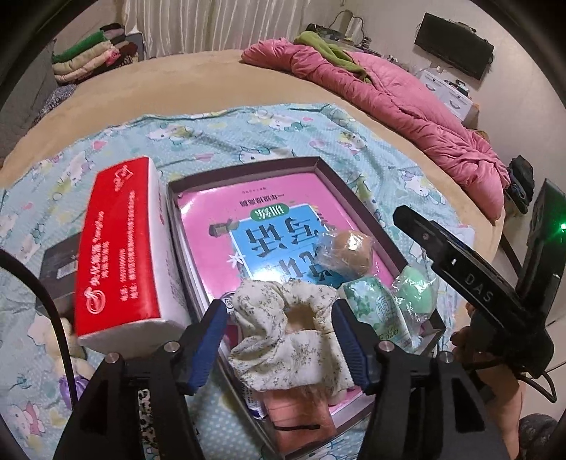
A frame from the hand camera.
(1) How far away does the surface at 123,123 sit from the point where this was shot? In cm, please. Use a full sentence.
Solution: The z-distance from the camera to the surface at 123,123 is 33.7 centimeters.
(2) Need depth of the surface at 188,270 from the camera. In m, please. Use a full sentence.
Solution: The surface at 188,270 is at a depth of 0.193 meters.
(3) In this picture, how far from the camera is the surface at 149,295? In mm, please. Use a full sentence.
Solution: The estimated depth of the surface at 149,295 from the camera is 110 millimeters.
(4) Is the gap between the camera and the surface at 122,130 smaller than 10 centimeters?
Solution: No.
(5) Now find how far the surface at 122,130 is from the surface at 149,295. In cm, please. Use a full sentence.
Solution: The surface at 122,130 lies at a distance from the surface at 149,295 of about 44.5 centimeters.
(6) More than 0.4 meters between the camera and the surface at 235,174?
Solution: No.
